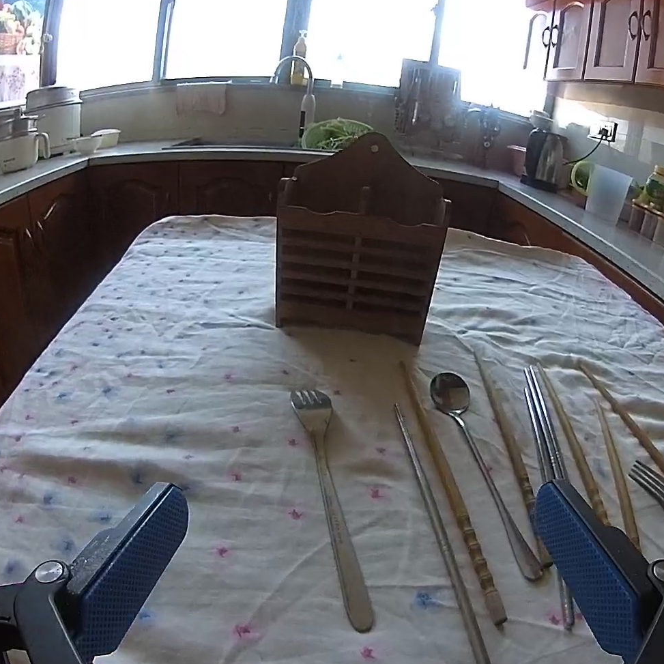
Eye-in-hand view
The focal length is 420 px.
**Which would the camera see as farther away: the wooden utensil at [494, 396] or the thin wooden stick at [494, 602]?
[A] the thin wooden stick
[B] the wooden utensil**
[B] the wooden utensil

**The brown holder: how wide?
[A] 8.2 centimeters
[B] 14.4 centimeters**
[B] 14.4 centimeters

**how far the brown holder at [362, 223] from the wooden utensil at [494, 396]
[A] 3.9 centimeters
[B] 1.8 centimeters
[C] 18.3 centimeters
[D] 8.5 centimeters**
[C] 18.3 centimeters

